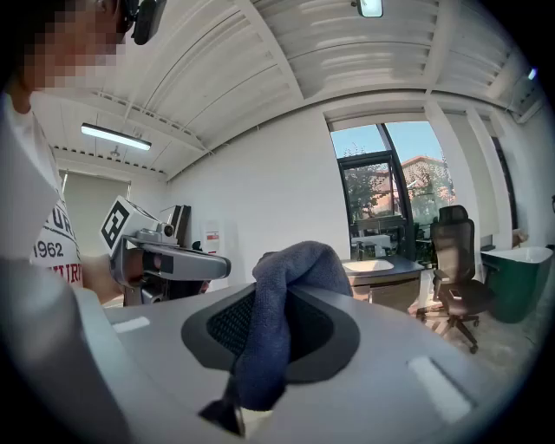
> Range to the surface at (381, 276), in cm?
70.4 cm
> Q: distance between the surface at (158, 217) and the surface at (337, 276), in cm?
415.1 cm
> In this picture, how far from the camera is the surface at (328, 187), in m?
1.382 m
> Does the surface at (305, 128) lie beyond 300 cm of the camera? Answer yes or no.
no
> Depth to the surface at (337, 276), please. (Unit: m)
0.099 m
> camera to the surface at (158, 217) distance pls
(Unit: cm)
279.0 cm
